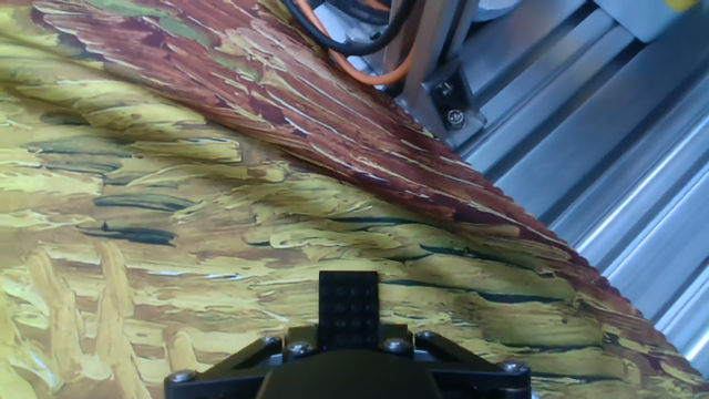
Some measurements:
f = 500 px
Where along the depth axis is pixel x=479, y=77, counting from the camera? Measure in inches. 12.0 in.
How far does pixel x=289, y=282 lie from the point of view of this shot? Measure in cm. 26.3 cm.
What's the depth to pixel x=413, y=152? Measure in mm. 284 mm.
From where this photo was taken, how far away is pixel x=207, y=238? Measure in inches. 10.5 in.
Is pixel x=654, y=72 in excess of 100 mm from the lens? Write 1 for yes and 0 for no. 1
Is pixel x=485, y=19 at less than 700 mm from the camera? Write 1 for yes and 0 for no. 1
